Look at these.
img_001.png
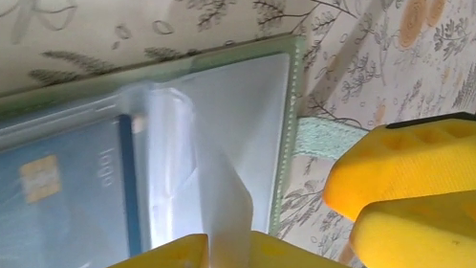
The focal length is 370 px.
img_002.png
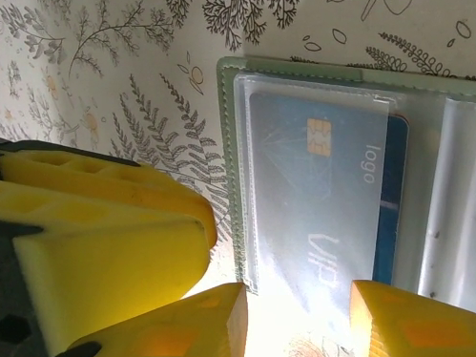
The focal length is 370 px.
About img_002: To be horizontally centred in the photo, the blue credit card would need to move left.
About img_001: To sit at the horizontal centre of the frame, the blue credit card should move right.
